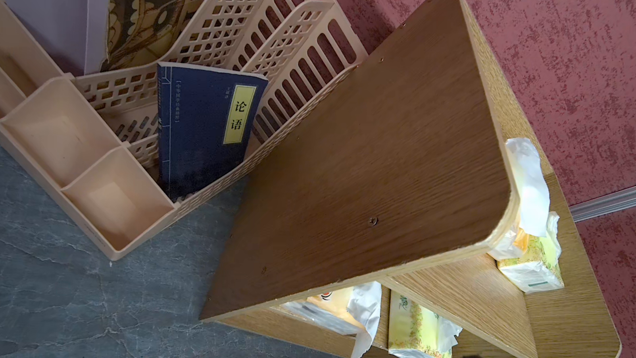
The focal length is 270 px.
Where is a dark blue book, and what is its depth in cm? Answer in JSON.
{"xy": [208, 97], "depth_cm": 33.2}
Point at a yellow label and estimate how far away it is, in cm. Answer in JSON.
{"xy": [245, 91], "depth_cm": 35.9}
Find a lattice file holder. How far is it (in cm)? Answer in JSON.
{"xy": [73, 127], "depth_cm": 31.9}
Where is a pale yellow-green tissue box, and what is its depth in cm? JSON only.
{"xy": [533, 271], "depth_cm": 31.3}
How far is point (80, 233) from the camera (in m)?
0.320
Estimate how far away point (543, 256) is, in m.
0.306
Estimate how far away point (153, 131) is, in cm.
41.4
